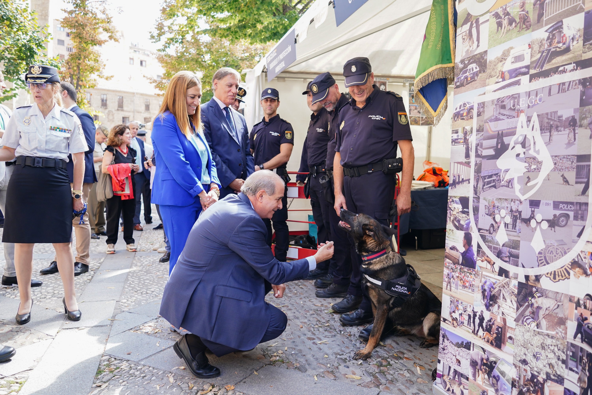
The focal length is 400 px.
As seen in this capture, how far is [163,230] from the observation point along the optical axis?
808 centimetres

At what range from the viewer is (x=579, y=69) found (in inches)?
65.1

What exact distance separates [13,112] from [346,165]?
2953 mm

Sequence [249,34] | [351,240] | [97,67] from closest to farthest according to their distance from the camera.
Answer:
[351,240] → [249,34] → [97,67]

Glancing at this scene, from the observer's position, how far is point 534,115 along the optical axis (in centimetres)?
184

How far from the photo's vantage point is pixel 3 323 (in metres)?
3.53

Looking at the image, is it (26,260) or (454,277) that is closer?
(454,277)

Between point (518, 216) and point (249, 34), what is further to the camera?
point (249, 34)

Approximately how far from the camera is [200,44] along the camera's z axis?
17.5 meters

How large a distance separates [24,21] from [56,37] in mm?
52317

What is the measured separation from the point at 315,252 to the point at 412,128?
350 centimetres

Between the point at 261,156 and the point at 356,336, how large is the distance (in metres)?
3.03

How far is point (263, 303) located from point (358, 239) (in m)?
0.97

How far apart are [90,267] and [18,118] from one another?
2.70 m

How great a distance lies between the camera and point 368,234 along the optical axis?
3225 mm

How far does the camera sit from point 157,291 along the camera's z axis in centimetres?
459

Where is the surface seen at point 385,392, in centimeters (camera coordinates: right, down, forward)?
(56, 123, 255)

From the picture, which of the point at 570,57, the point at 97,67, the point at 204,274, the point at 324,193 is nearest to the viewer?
the point at 570,57

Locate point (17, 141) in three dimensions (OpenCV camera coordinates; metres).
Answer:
(-2.40, -0.49, 3.48)

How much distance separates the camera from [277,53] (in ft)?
17.8

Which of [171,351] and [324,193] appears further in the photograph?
[324,193]

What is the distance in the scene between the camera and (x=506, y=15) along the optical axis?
1.98 m

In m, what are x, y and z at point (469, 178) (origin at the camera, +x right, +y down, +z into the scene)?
(0.96, -0.10, 2.24)
